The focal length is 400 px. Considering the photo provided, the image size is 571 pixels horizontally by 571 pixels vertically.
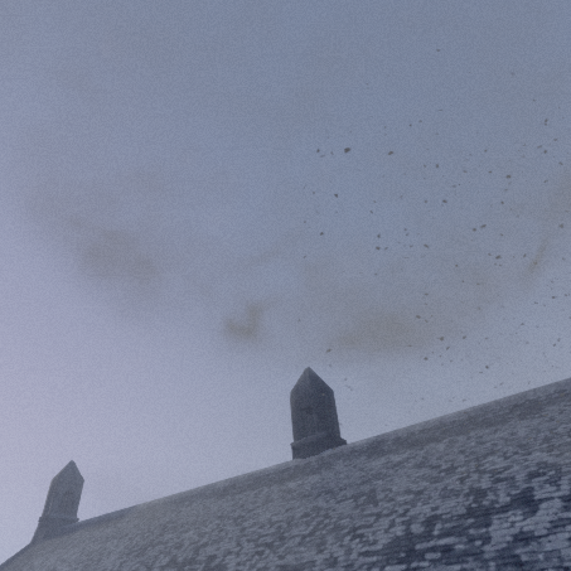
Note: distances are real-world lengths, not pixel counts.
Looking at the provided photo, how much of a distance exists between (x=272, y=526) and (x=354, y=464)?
354 cm

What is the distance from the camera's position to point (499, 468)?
972cm

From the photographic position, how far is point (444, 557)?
25.2ft

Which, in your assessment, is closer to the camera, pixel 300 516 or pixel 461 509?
pixel 461 509

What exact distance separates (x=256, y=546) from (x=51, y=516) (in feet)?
62.6

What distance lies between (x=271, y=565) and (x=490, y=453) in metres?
6.47

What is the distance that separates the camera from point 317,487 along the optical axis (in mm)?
13478

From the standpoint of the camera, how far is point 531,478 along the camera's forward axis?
8812mm

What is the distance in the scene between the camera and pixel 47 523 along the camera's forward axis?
22.9 m

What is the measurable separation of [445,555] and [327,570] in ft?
9.21

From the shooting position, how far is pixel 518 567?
671 cm

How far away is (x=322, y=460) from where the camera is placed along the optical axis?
15162mm

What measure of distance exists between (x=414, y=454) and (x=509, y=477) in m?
3.64

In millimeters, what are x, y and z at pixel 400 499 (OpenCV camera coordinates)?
(2999, 5735, 10393)

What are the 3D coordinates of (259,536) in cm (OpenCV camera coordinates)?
(-83, 781, 1190)

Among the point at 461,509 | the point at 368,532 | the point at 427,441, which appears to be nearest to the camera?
the point at 461,509

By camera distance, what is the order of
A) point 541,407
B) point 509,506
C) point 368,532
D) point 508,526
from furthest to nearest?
1. point 541,407
2. point 368,532
3. point 509,506
4. point 508,526

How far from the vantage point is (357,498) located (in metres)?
11.5

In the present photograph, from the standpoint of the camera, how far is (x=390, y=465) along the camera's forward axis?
494 inches

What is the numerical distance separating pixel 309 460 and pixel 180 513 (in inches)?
249

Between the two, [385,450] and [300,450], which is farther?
[300,450]

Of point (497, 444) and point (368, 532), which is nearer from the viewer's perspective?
point (368, 532)

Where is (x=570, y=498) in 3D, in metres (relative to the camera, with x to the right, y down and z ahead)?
(5.45, 4.16, 7.70)
